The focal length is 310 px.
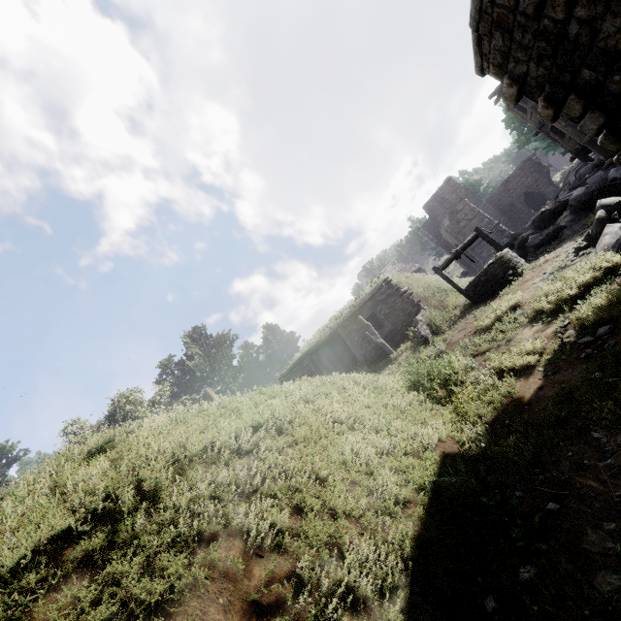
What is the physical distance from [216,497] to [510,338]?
6002mm

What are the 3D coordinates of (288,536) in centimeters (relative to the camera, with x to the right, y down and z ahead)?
(-20, 208, 286)

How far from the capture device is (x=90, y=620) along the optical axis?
2076mm

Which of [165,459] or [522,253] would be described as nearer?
[165,459]

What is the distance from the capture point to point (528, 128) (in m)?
32.1

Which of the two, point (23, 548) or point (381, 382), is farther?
point (381, 382)

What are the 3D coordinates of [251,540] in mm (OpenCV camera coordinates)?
(-516, 2027, 2730)

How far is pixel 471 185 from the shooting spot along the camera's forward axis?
134ft

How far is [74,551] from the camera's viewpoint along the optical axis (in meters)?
2.40

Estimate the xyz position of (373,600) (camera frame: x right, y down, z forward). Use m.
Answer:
(0.49, 2.29, 2.45)

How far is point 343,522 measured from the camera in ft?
9.93

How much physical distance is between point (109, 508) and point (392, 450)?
3211 millimetres

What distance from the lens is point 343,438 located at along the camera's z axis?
434 centimetres

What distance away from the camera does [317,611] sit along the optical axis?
2256 mm

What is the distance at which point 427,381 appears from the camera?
259 inches

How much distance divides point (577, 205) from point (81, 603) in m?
14.2

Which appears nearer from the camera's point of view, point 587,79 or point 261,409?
point 261,409

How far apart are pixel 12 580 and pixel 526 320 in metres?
7.75

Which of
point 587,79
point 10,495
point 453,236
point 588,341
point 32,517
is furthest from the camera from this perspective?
point 453,236

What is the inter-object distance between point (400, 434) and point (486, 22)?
23.4ft

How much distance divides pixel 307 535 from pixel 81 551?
1.84 metres

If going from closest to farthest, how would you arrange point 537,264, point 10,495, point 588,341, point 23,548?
point 23,548
point 10,495
point 588,341
point 537,264

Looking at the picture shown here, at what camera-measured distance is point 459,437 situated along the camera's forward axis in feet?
14.6
